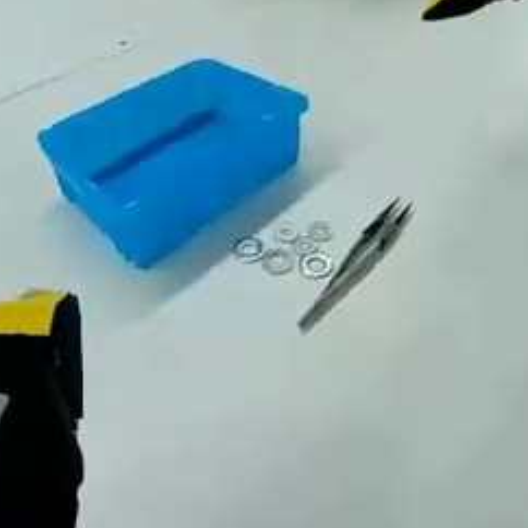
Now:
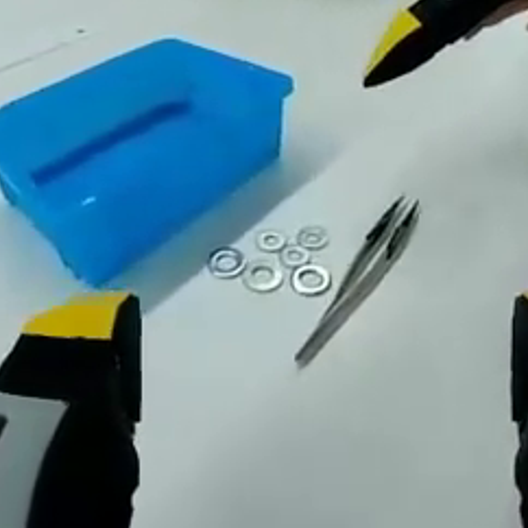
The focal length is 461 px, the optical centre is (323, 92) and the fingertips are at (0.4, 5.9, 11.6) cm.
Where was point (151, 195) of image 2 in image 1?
[190, 195]
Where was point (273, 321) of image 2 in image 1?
[284, 298]
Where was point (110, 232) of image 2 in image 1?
[158, 224]
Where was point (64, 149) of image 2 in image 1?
[119, 153]
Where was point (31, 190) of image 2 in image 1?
[90, 190]
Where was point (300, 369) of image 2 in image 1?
[303, 335]
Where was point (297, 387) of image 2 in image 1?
[298, 349]
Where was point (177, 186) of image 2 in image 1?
[211, 188]
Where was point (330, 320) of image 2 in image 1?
[328, 297]
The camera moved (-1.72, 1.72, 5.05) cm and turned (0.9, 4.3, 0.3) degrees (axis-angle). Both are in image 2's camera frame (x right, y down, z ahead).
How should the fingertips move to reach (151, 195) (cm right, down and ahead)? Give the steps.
In image 1: (190, 195)
Lens distortion: large, but it has little effect on this depth
Corrected for the turn = (190, 195) rotated by (-0.9, -4.3, -0.3) degrees = (152, 206)
Disparity in y = 206 − 195 = 11 px
Pixels from centre = 206 − 92 = 114 px
Depth = (focal length × move down − pixels from centre × move ahead) ÷ disparity = (461 × 1.72 − 114 × 5.05) ÷ 11 = (792.92 − 575.7) ÷ 11 = 217.22 ÷ 11 = 19.7 cm
Right of the camera ≈ -7.9 cm
Down from the camera ≈ 4.7 cm
Offset = (right, down, depth) − fingertips = (-7.9, 4.7, 19.7) − (0.4, 5.9, 11.6) = (-8.3, -1.2, 8.1) cm
If I closed now, would that point be between the fingertips? no
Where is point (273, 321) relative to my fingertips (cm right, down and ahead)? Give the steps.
In image 1: (284, 298)
Lens distortion: large, but it has little effect on this depth
Corrected for the turn = (284, 298) rotated by (-0.9, -4.3, -0.3) degrees = (250, 309)
Disparity in x = 250 − 273 = -23 px
Pixels from centre = 250 − 323 = -73 px
Depth = (focal length × move right − pixels from centre × move ahead) ÷ disparity = (461 × (-1.72) − (-73) × 5.05) ÷ (-23) = (-792.92 − (-368.65)) ÷ (-23) = -424.27 ÷ (-23) = 18.4 cm
Right of the camera ≈ -2.2 cm
Down from the camera ≈ 10.1 cm
Offset = (right, down, depth) − fingertips = (-2.2, 10.1, 18.4) − (0.4, 5.9, 11.6) = (-2.6, 4.2, 6.8) cm
If I closed now, would that point be between the fingertips? no
